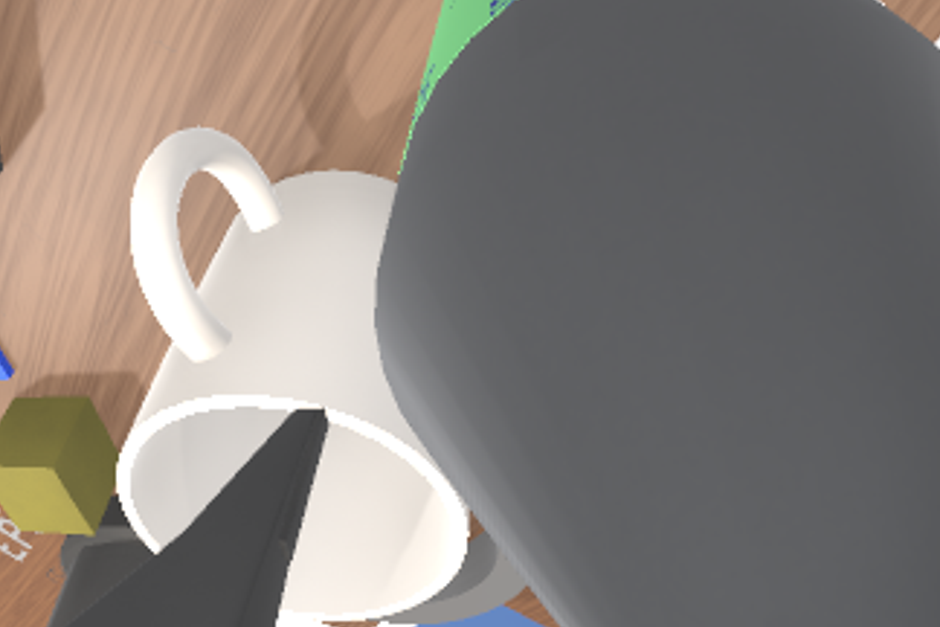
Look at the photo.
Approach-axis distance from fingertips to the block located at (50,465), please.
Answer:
67 mm
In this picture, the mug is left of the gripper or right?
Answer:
left
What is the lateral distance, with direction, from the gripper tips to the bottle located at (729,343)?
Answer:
right: 10 mm
